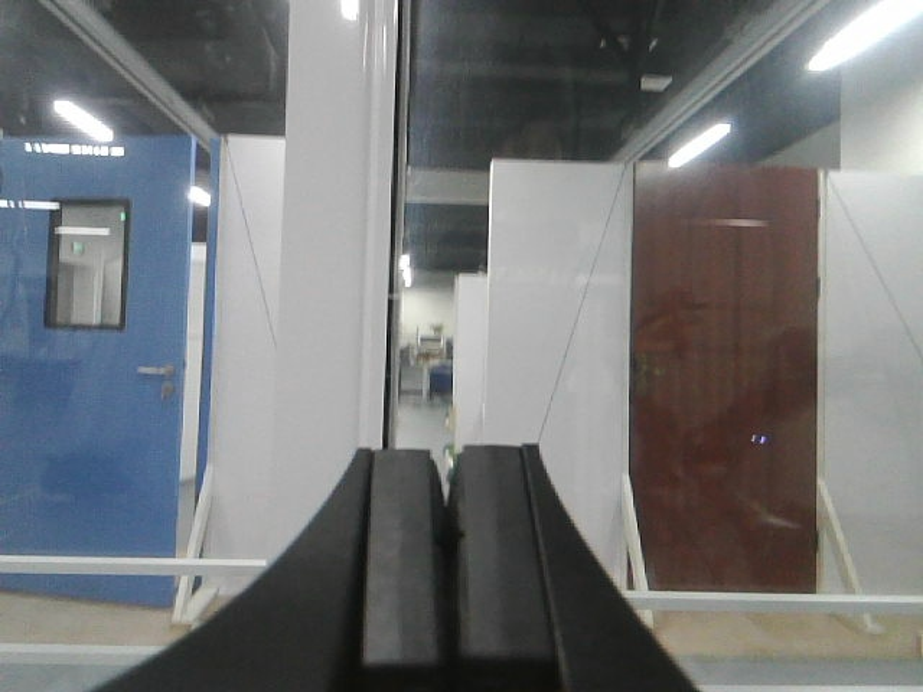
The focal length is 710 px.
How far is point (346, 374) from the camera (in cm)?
47.0
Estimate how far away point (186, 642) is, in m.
0.068
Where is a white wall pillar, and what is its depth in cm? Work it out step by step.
Pixel: (341, 56)
Edge pixels: (280, 273), (387, 277)
Apparent size = √((387 − 280)² + (277 − 273)²) = 107 px
Actual size ≈ 7.0 cm
Distance = focal length × actual size ÷ apparent size = 710 × 7.0 ÷ 107 = 46.4 cm
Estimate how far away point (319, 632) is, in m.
0.071
